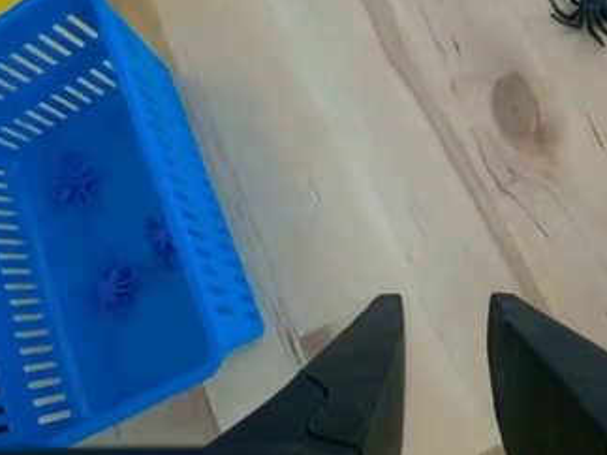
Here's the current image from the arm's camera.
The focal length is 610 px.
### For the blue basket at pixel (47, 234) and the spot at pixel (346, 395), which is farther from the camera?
the blue basket at pixel (47, 234)

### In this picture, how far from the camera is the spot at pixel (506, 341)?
0.088 m

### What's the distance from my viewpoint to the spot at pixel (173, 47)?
0.278 m

